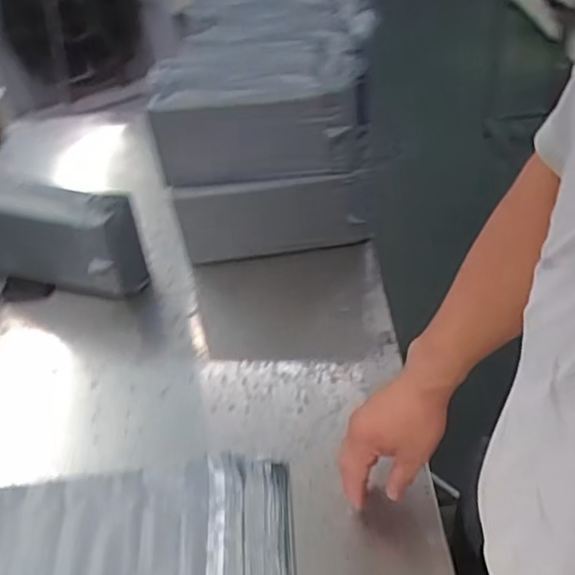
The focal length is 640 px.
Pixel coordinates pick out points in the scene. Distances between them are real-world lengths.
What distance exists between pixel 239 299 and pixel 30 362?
0.346 m

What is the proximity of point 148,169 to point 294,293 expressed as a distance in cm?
52.6

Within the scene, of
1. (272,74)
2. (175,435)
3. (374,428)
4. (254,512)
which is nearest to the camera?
(374,428)

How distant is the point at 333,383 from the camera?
83.9cm

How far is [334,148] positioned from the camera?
0.968 metres

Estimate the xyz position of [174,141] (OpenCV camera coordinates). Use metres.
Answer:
(-0.167, -0.215, 0.963)

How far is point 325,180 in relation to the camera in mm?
1001

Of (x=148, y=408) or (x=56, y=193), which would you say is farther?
(x=56, y=193)

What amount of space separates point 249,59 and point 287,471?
0.659 meters

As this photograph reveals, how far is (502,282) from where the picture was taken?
560 millimetres

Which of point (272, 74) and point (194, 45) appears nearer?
point (272, 74)

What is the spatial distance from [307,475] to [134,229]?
0.481 meters

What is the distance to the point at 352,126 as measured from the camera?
37.48 inches

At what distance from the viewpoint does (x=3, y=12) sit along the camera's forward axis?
2.123 meters

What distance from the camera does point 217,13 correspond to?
1289mm

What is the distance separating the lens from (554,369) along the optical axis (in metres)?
0.323

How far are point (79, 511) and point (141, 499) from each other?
71 mm

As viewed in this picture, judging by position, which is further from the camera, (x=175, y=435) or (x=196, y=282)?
(x=196, y=282)

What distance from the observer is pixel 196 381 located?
881 mm

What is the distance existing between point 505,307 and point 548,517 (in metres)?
0.259

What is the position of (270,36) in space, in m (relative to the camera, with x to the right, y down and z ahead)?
(-0.030, -0.441, 1.143)

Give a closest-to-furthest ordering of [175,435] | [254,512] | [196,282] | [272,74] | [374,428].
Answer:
1. [374,428]
2. [254,512]
3. [175,435]
4. [272,74]
5. [196,282]

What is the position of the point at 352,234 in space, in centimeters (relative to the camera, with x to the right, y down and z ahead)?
(10.8, -8.8, 106.6)
